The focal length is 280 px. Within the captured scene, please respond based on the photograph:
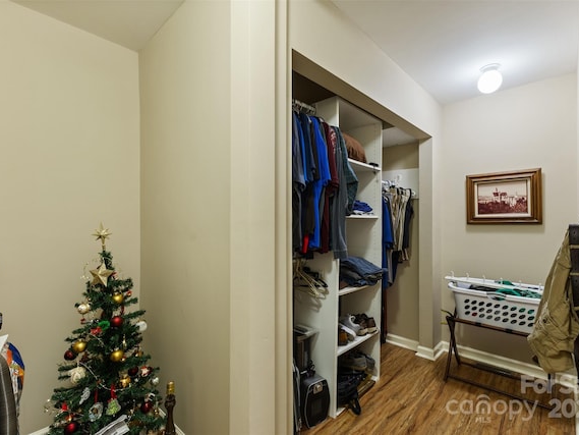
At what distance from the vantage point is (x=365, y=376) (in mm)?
2188

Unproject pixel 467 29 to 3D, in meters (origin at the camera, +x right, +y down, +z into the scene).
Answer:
(1.11, -1.18, 1.70)

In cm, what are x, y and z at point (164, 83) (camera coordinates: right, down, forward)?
(-74, -79, 168)

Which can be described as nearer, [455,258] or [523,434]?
[523,434]

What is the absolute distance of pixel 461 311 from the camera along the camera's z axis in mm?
2184

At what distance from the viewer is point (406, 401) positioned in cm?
197

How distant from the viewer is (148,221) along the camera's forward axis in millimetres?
1843

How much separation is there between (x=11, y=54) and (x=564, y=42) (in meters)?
3.29

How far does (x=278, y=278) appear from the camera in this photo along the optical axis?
118 centimetres

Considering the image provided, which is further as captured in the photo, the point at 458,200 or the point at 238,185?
the point at 458,200

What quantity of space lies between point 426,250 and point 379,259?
0.68 meters

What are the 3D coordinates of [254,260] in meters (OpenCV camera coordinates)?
(-0.13, 0.17, 1.09)

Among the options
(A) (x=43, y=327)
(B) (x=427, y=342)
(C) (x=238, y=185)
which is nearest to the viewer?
(C) (x=238, y=185)

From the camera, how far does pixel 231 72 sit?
1179mm

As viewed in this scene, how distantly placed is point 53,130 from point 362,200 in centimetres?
213

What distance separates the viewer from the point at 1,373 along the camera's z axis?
2.73 feet

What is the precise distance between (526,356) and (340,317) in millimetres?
1610

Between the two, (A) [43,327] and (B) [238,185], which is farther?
(A) [43,327]

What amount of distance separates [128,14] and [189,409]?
2150mm

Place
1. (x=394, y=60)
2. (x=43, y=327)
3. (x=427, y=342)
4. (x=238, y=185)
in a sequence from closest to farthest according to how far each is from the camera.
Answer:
(x=238, y=185)
(x=43, y=327)
(x=394, y=60)
(x=427, y=342)

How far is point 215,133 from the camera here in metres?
1.28

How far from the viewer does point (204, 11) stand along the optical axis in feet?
4.45

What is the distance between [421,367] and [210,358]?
2.03m
